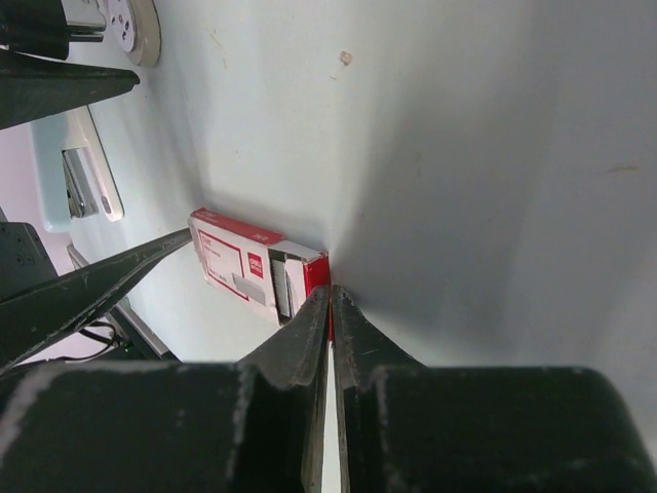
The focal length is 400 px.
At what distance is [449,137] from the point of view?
9.4 centimetres

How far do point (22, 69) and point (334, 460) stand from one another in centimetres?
22.0

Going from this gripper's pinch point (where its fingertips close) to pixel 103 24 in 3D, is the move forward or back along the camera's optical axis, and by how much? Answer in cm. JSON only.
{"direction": "forward", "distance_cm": 2.6}

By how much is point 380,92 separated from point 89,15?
0.147 metres

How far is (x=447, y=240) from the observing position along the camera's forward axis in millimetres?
105

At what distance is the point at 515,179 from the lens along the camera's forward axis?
3.38 inches

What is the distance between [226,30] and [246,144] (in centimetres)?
4.1

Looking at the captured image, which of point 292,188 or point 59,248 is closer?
point 292,188

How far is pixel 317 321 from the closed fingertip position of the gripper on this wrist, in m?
0.044

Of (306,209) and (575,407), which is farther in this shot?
(306,209)

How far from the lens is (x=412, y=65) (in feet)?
0.311

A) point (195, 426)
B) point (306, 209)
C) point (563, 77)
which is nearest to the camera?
point (195, 426)

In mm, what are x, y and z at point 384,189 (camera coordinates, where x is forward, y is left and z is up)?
(115, -15, 17)

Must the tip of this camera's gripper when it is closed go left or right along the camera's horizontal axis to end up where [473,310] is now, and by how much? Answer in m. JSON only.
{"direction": "right", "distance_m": 0.038}

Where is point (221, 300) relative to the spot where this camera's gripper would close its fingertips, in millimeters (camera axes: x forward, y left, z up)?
(87, 65, -13)

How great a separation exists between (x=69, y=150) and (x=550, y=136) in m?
0.331

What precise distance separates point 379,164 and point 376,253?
0.092ft

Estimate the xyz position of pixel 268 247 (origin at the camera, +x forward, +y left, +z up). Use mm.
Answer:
(155, 25, 1)

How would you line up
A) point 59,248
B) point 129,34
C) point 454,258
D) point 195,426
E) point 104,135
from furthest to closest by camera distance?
point 59,248
point 104,135
point 129,34
point 454,258
point 195,426

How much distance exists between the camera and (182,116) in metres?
0.195

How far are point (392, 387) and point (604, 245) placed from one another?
0.064m

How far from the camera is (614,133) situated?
7.0 centimetres

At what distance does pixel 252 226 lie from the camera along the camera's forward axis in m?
0.177

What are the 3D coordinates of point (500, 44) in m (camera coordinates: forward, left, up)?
(0.079, -0.033, 0.041)

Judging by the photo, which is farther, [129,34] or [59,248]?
[59,248]

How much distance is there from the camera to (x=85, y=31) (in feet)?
0.562

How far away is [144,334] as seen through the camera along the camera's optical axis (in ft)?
1.410
